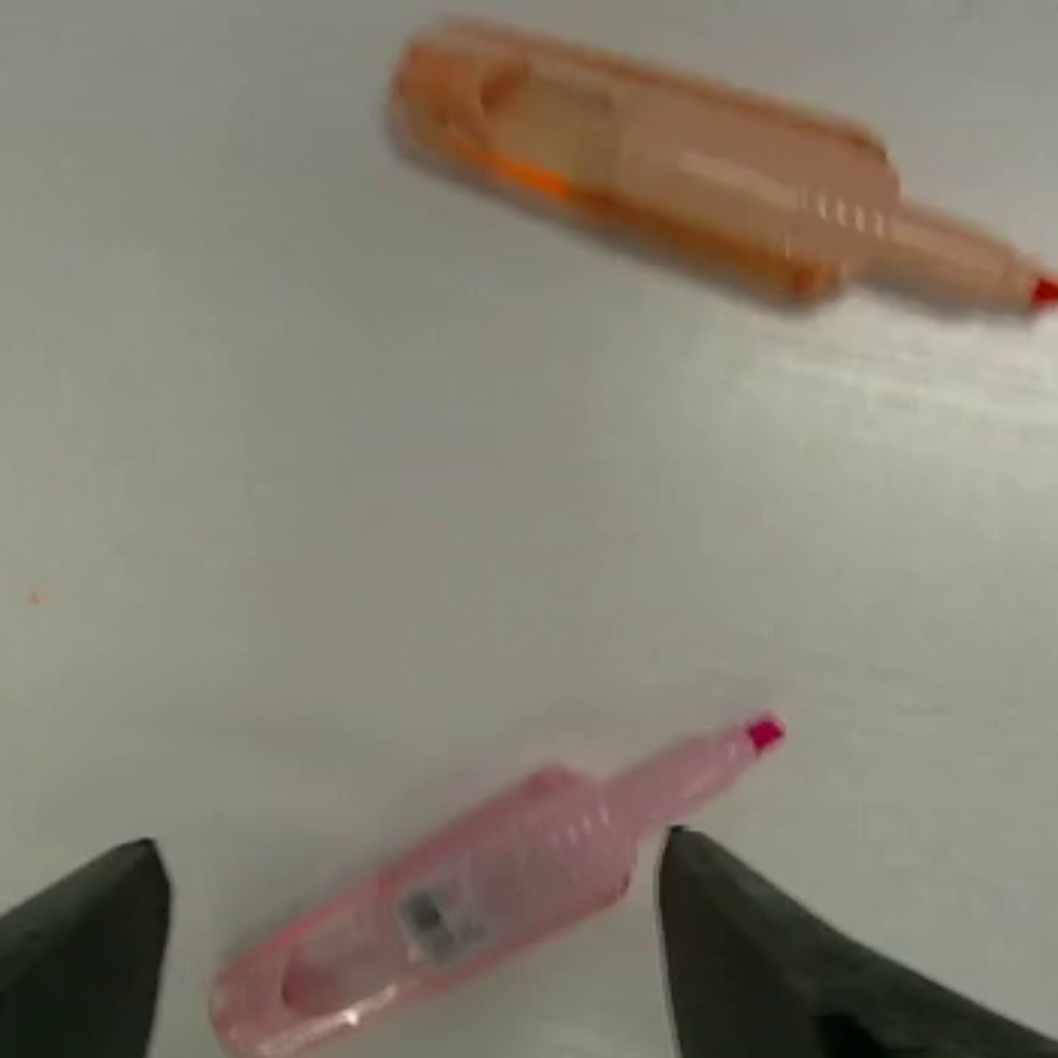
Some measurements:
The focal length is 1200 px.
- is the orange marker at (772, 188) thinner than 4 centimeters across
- yep
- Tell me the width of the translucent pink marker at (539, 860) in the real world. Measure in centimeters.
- 2.6 centimeters
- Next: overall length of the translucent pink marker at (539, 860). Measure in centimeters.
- 12.0 centimeters
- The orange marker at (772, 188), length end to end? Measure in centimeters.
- 11.8 centimeters
